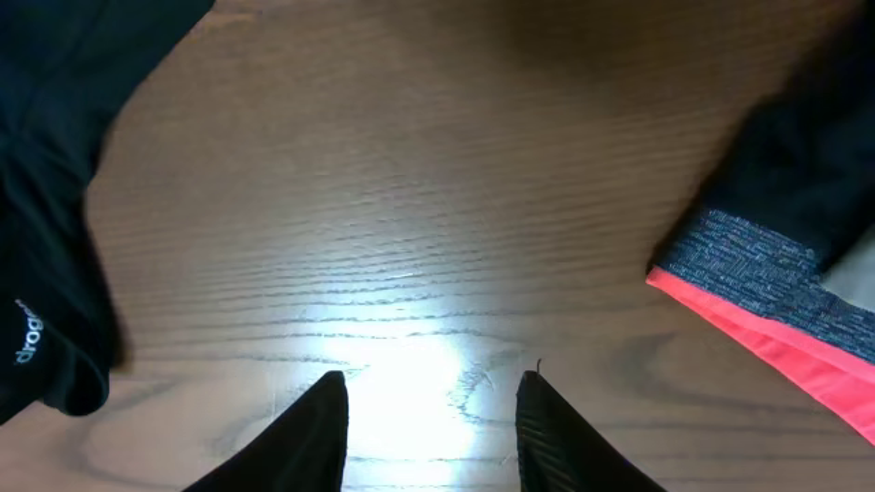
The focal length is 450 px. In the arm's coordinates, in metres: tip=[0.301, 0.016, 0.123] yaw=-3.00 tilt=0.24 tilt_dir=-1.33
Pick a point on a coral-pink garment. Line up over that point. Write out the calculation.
Coral-pink garment: pixel (785, 347)
Where the gripper would land: (441, 261)
Offset right in the picture ≈ 0.174 m
Offset up in the picture ≈ -0.041 m
Picture right, in the arm's axes = (cos(yaw), sin(yaw)) = (cos(-3.00), sin(-3.00)) = (-0.990, -0.141)
Picture up, in the arm's axes = (-sin(yaw), cos(yaw)) = (0.141, -0.990)
Move = offset right × picture right + offset up × picture up = 0.174 × (-0.990, -0.141) + (-0.041) × (0.141, -0.990) = (-0.178, 0.016) m
Goal = tip + move = (0.301, 0.016) + (-0.178, 0.016) = (0.123, 0.032) m
Length of the move = √((-0.178)² + 0.016²) = 0.179 m
Lined up already (within 0.02 m)? 0.179 ≥ 0.02, so no
